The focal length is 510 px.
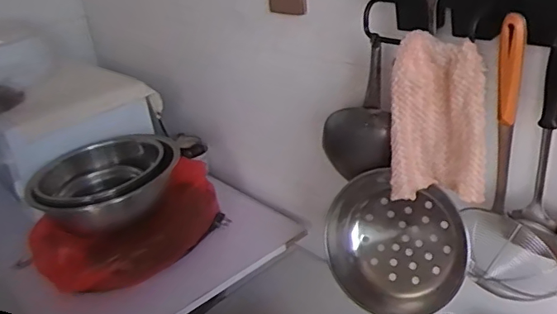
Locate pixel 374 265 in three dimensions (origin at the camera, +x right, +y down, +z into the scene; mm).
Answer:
(156, 176, 832)

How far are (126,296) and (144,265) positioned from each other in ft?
0.53

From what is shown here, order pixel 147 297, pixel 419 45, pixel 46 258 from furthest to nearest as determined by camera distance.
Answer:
pixel 147 297 > pixel 46 258 > pixel 419 45

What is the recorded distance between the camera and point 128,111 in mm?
1252

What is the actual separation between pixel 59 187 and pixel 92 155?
0.10 metres

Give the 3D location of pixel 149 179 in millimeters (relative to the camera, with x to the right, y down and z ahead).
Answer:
(-248, 44, 984)

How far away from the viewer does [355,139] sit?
0.81 m

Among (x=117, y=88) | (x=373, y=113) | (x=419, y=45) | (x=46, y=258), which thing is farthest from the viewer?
(x=117, y=88)

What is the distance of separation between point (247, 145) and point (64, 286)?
581 millimetres

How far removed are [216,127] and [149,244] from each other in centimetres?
46.6

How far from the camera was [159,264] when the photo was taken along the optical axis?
1.01 meters

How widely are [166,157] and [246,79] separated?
362mm

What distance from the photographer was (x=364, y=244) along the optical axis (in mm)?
830

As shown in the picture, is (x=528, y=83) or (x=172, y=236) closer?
(x=528, y=83)

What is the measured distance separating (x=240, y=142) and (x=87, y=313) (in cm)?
56.2

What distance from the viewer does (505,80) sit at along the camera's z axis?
62.2 cm

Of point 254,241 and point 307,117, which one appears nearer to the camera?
point 254,241

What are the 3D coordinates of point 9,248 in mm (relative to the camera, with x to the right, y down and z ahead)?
(-889, 302, 1694)

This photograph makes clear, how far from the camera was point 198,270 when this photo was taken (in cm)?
116.1

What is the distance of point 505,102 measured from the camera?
63.3cm

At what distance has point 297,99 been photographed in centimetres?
131.5

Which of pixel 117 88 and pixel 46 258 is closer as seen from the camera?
pixel 46 258

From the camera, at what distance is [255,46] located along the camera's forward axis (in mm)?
1244
